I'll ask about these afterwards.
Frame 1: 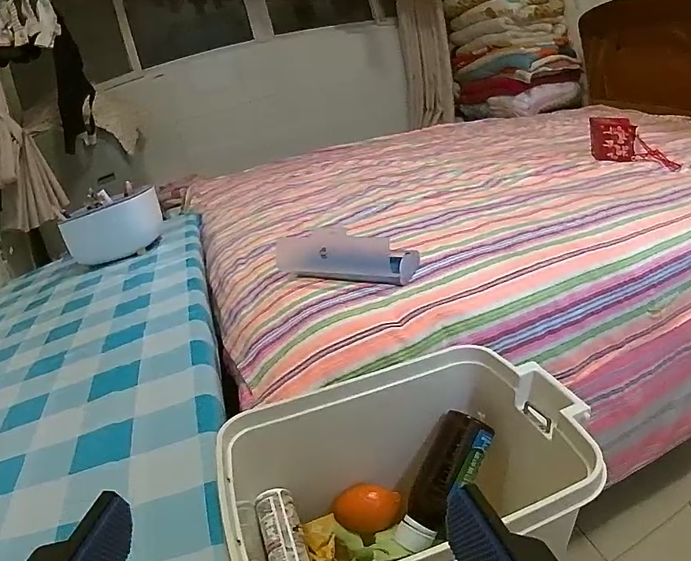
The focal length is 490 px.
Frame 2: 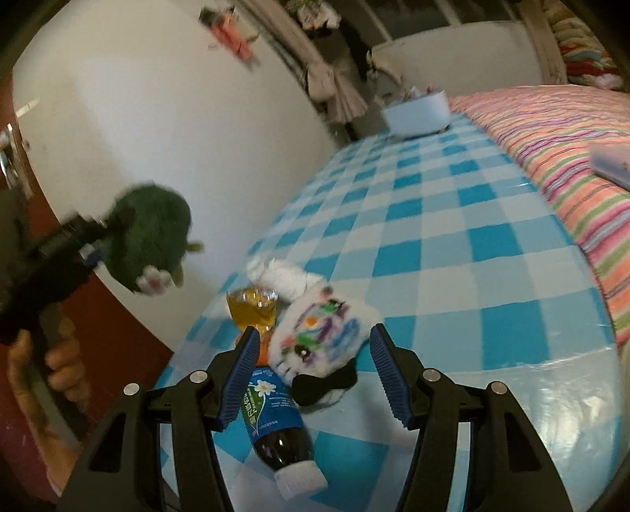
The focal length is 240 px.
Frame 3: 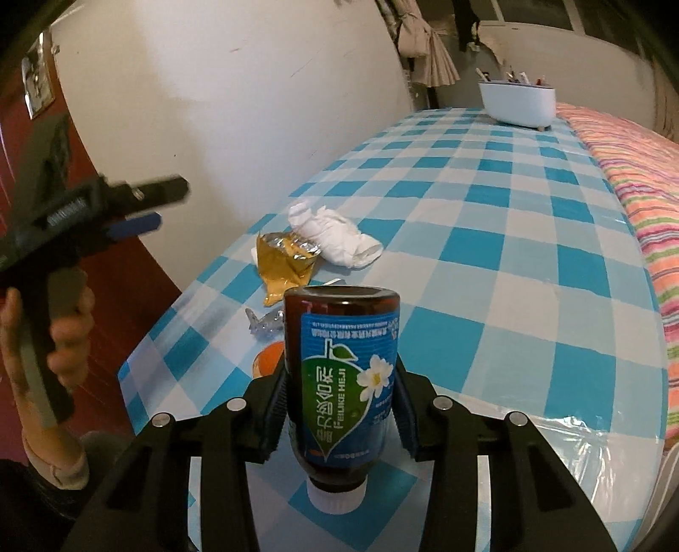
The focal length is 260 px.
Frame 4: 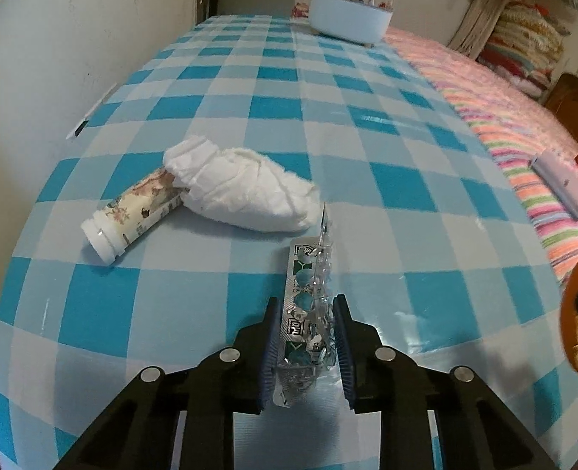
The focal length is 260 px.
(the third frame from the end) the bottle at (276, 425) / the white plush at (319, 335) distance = 7 centimetres
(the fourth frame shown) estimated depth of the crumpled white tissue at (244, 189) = 14 centimetres
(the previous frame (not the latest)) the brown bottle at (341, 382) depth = 8 centimetres
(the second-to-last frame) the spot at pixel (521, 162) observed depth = 31 centimetres
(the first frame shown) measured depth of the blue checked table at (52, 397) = 43 centimetres
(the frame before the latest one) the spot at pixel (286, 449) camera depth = 14 centimetres
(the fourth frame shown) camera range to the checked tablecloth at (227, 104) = 26 centimetres
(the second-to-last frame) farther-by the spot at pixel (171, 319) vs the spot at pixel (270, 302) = 5 centimetres
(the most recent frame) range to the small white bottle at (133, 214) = 13 centimetres
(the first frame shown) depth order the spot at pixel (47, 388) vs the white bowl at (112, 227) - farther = the white bowl at (112, 227)
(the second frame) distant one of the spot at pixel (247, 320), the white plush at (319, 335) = the spot at pixel (247, 320)
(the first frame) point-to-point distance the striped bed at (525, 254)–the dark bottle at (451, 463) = 28 centimetres
